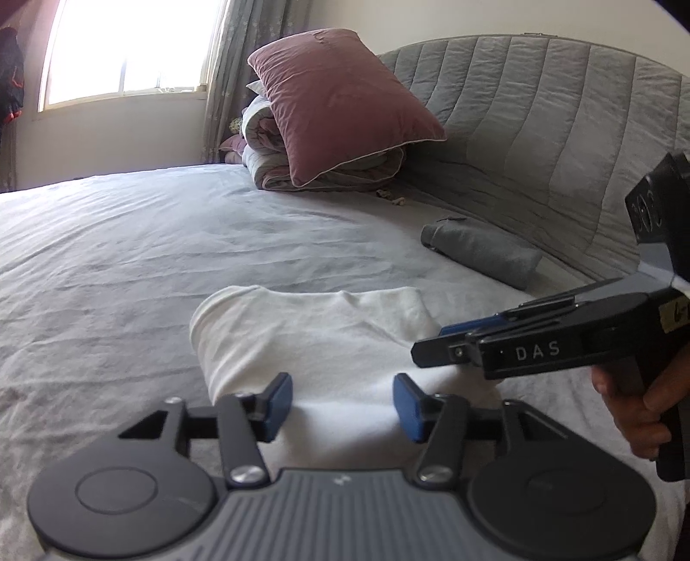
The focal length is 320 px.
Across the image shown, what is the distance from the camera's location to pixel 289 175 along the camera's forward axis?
2.790 feet

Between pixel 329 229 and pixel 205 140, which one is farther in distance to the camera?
pixel 205 140

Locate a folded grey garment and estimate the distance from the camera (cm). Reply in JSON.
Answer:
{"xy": [483, 253], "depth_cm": 47.5}

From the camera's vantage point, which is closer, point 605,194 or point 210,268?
point 210,268

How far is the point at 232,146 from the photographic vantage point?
1772 mm

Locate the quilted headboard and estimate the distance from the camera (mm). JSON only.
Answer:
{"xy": [539, 108], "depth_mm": 609}

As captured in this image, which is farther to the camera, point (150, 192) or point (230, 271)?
point (150, 192)

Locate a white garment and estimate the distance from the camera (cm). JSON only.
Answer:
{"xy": [311, 337], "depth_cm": 19.8}

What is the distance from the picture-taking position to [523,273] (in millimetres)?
442

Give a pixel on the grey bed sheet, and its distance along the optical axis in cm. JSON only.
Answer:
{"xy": [108, 242], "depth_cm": 41.4}

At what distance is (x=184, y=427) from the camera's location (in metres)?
0.08

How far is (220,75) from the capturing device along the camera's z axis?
5.587ft

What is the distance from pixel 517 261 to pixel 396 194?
0.57 metres

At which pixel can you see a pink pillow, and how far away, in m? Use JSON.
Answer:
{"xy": [341, 104], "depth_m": 0.679}

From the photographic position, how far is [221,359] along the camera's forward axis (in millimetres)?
177

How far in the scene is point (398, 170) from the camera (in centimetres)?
97.3

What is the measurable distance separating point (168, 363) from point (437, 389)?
20.0cm

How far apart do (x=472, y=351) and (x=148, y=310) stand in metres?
0.29

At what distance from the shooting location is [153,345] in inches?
9.48

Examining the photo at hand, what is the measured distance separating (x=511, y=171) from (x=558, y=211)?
0.535ft

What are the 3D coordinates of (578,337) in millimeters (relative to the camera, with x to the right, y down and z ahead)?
(91, 14, 99)

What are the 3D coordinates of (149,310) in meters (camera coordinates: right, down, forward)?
(-0.195, 0.009, 0.283)
